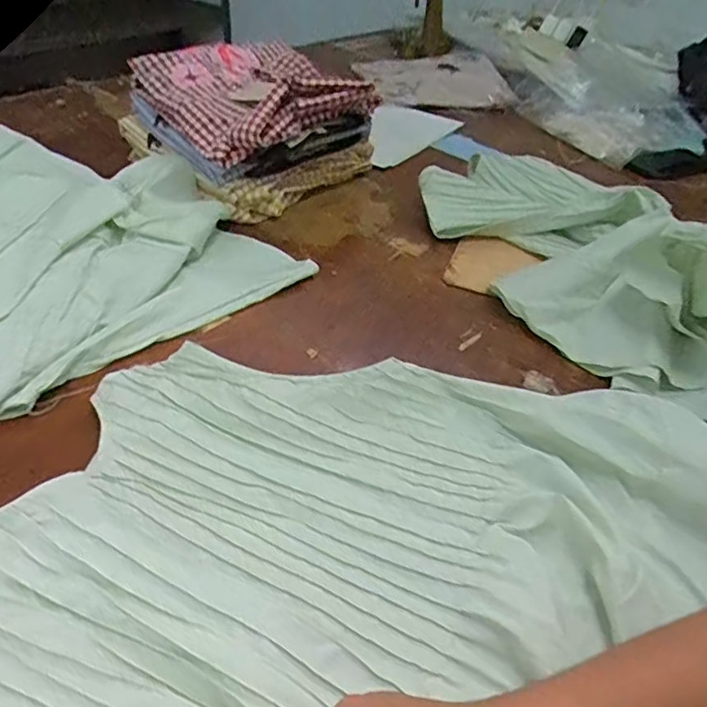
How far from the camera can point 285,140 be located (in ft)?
2.316

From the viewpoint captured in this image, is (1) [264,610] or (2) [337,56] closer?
(1) [264,610]

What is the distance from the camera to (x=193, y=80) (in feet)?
2.544

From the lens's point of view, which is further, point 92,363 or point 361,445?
point 92,363

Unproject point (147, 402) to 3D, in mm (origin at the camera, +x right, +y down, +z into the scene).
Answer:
(-171, 41, 471)

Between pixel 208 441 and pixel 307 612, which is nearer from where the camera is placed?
pixel 307 612

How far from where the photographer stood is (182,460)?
44.6cm

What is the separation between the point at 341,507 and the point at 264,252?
35.7cm

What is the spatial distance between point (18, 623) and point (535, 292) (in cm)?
54.0

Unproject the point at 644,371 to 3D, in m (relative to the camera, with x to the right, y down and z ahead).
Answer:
(0.273, 0.017, 0.527)

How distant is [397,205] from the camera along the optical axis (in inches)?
30.97

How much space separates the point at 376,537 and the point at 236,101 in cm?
58.5

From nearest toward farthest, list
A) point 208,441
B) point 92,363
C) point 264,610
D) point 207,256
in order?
1. point 264,610
2. point 208,441
3. point 92,363
4. point 207,256

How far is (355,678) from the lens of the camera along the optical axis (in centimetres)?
33.5

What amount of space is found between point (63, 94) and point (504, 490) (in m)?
1.026

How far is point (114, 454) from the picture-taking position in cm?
44.2

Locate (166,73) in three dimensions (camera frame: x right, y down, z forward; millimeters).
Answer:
(-257, -384, 780)

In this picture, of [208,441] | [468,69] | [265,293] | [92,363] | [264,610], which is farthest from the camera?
[468,69]

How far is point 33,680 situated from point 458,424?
0.337 meters

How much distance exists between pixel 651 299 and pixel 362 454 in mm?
315

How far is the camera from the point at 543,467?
444 millimetres

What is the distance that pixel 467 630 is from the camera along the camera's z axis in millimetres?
359

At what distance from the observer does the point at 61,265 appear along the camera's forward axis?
56.8 cm
